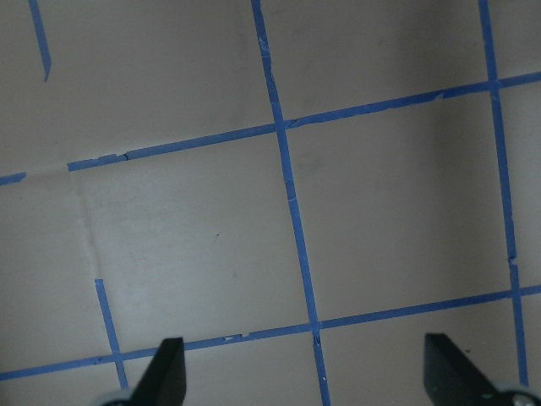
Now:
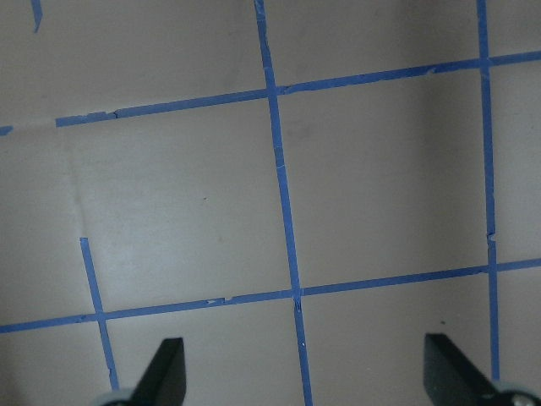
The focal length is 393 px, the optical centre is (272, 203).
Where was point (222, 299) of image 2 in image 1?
[239, 336]
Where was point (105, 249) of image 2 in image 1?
[120, 290]
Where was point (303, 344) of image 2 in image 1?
[324, 379]
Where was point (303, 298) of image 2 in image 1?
[321, 331]
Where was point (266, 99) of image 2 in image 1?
[275, 133]
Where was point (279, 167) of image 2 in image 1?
[291, 200]
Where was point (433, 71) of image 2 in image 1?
[441, 96]
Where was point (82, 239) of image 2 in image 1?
[97, 281]
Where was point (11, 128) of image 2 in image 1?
[25, 174]
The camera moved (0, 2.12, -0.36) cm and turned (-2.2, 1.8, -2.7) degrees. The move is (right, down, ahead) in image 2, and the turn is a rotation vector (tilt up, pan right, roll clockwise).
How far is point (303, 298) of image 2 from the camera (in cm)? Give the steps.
In image 1: (321, 331)
Lens distortion: small
Without the rotation = (321, 331) rotated by (2.2, -1.8, 2.7) degrees = (302, 316)
Parallax in y = 316 − 298 = 18 px
Pixels from centre = 316 − 203 = 113 px
Depth = (focal length × move down − pixels from centre × move ahead) ÷ parallax = (393 × 2.12 − 113 × (-0.36)) ÷ 18 = (833.16 − (-40.68)) ÷ 18 = 873.84 ÷ 18 = 48.5 cm
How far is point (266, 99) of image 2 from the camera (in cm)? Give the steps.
In image 1: (275, 133)
Lens distortion: small
Without the rotation = (275, 133) rotated by (2.2, -1.8, 2.7) degrees = (266, 117)
Parallax in y = 117 − 99 = 18 px
Pixels from centre = 117 − 203 = -86 px
Depth = (focal length × move down − pixels from centre × move ahead) ÷ parallax = (393 × 2.12 − (-86) × (-0.36)) ÷ 18 = (833.16 − 30.96) ÷ 18 = 802.2 ÷ 18 = 44.6 cm
